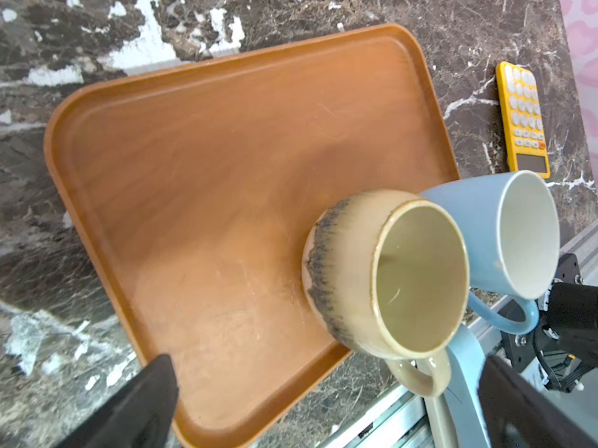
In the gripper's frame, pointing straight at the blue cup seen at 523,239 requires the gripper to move down.
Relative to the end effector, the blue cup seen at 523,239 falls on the right.
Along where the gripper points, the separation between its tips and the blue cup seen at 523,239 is 15 cm.
